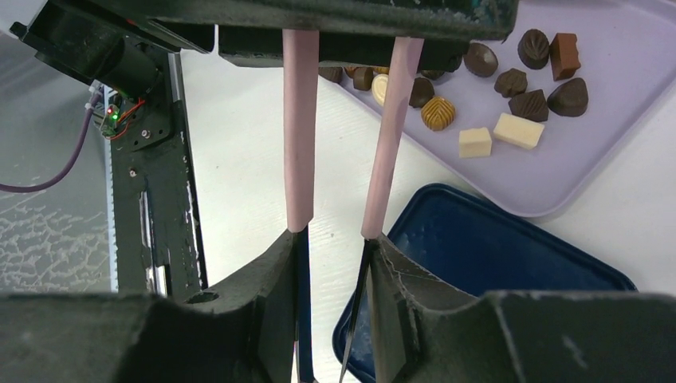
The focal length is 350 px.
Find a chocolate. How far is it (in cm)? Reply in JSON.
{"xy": [510, 84], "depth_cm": 30.7}
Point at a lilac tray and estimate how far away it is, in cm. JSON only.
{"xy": [614, 120], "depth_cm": 28.8}
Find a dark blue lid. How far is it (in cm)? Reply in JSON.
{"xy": [519, 254], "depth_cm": 28.7}
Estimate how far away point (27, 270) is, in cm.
46.2
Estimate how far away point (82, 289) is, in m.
0.424
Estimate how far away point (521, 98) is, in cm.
30.1
